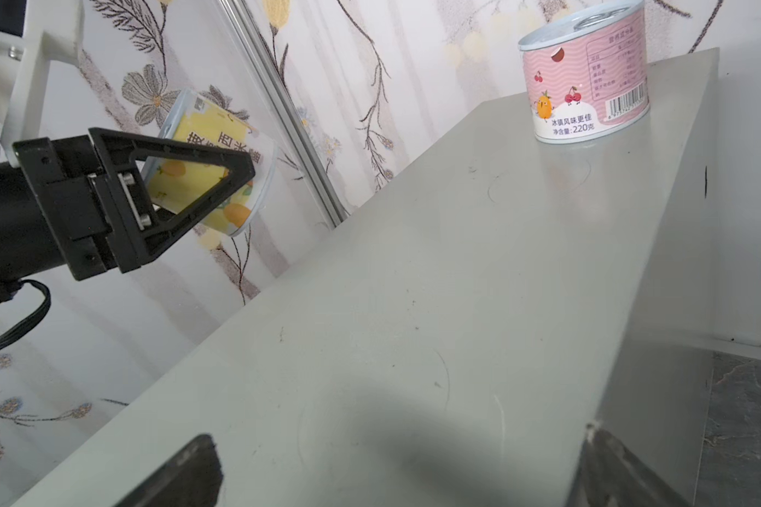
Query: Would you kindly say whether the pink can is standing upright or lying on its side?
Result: Standing upright
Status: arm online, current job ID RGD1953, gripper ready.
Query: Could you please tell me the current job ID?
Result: The current job ID is RGD1953.
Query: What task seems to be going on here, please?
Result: Moving cans with a robot gripper
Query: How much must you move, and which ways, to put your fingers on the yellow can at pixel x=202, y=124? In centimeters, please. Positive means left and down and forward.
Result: (+11.7, -4.7, +17.1)
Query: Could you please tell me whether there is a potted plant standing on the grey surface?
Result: No, there is no potted plant on the grey surface.
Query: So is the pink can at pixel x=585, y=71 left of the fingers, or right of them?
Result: right
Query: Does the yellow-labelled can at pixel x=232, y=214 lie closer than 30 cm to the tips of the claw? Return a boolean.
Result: true
